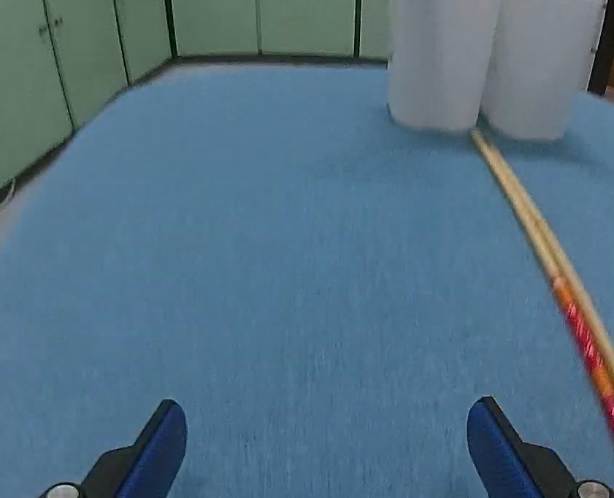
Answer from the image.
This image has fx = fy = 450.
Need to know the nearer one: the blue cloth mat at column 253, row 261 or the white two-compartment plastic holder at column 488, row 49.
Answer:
the blue cloth mat
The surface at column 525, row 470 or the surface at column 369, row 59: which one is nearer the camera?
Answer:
the surface at column 525, row 470
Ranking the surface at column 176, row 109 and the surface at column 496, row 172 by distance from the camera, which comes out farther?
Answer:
the surface at column 176, row 109
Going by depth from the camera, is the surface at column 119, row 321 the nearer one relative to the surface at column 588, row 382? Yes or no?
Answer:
no
